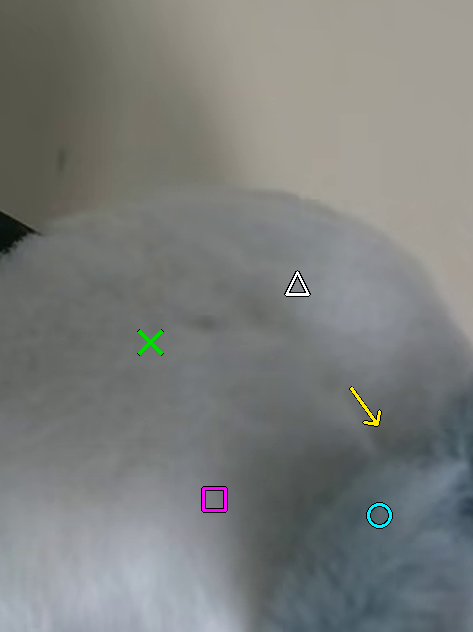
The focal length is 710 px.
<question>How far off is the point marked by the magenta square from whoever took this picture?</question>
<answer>5.5 centimeters</answer>
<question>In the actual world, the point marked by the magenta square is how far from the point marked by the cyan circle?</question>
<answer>1.3 centimeters</answer>
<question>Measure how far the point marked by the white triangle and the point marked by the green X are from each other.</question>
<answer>1.7 centimeters</answer>
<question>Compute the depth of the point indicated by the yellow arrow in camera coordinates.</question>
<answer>6.1 centimeters</answer>
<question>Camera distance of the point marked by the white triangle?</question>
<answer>6.8 centimeters</answer>
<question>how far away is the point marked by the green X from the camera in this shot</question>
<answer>6.0 centimeters</answer>
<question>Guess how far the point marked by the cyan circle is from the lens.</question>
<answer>5.3 centimeters</answer>
